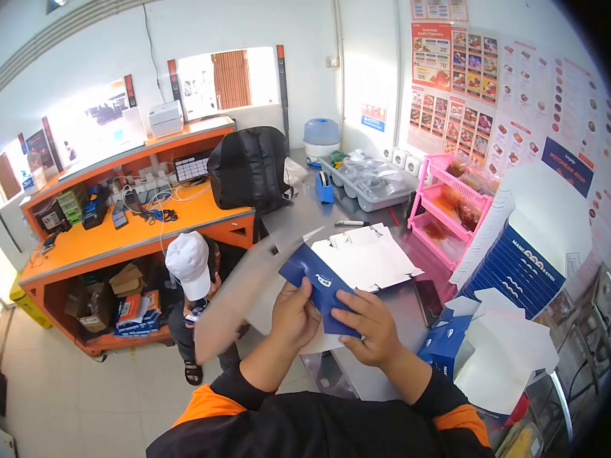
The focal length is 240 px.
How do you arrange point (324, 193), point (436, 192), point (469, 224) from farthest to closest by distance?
point (324, 193)
point (436, 192)
point (469, 224)

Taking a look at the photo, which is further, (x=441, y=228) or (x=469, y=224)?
(x=441, y=228)

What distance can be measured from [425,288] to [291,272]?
0.86 m

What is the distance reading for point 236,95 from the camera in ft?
8.03

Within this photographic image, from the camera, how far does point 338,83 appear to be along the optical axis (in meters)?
1.30

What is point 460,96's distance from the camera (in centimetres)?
63.5

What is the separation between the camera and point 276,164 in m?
1.02

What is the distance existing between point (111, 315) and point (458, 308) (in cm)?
196.0

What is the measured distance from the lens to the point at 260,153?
0.98 meters

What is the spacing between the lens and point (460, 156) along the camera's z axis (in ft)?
2.47

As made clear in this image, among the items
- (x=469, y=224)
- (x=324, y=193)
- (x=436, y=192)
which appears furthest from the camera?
(x=324, y=193)

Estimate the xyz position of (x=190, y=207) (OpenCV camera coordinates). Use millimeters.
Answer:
(-544, -105, 1019)

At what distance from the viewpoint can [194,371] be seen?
1111 mm

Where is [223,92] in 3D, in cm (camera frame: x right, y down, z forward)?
(-93.5, -166.7, 237.7)

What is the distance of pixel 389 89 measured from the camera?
95.9 centimetres

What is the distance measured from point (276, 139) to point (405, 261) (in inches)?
29.00

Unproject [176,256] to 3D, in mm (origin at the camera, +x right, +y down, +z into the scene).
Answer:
(-456, 100, 743)

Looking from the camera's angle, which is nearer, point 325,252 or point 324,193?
point 325,252

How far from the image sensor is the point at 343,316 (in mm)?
273

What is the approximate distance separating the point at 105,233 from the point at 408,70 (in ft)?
5.43

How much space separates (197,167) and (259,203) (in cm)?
52.9

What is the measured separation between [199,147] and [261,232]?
695mm
